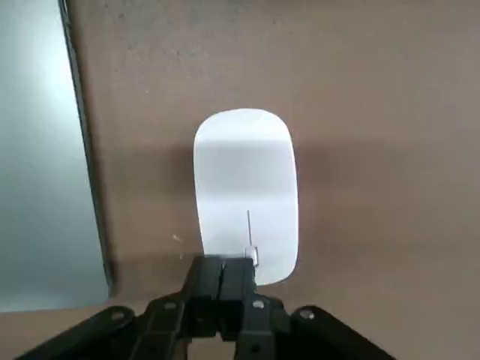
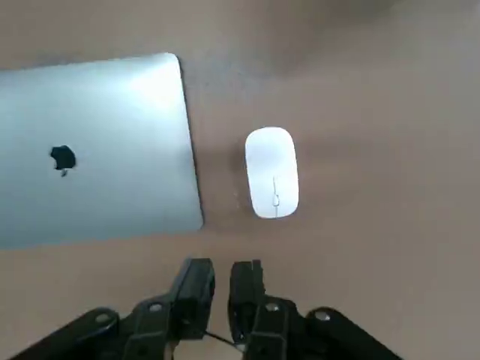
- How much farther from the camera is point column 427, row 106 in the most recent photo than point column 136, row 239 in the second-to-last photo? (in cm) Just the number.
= 15.8
